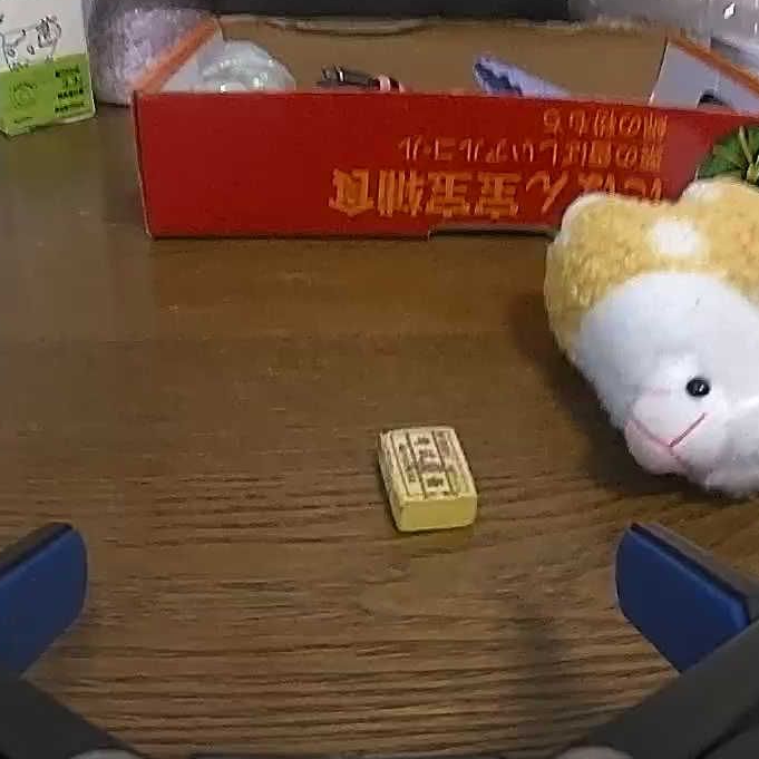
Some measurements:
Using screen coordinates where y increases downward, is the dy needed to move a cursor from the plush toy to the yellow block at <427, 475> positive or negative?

positive

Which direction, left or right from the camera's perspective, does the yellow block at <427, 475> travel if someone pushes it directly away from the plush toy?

left

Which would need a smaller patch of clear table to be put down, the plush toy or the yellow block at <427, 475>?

the yellow block

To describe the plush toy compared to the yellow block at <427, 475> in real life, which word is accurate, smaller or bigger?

bigger

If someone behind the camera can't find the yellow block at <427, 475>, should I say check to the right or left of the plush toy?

left

